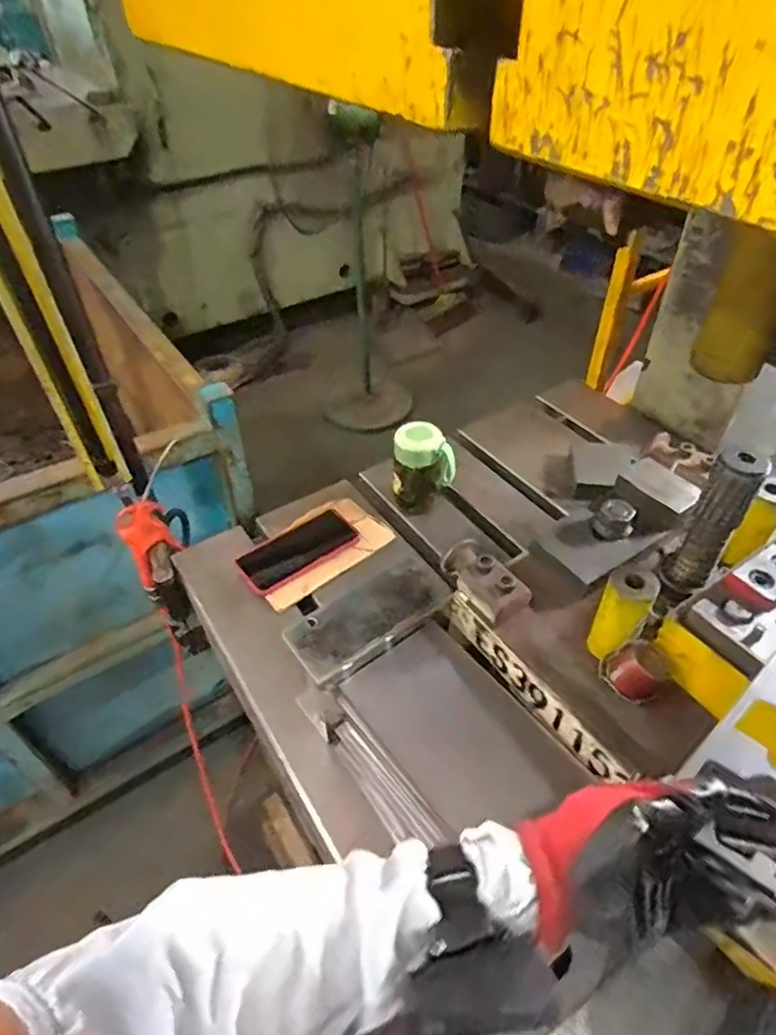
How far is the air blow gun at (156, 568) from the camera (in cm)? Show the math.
Edges: (136, 499), (209, 649)
True size across the view ~ 23.7 cm
Size in pixels = sqrt((209 - 136)**2 + (649 - 499)**2) = 167 px
Focal length ~ 610 px
Depth = focal length * true size / size in pixels = 610 * 23.7 / 167 = 86.6 cm
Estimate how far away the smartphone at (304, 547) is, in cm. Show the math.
Edges: (248, 579), (345, 519)
True size across the view ~ 15.5 cm
Size in pixels = sqrt((345 - 248)**2 + (579 - 519)**2) = 114 px
Depth = focal length * true size / size in pixels = 610 * 15.5 / 114 = 82.9 cm
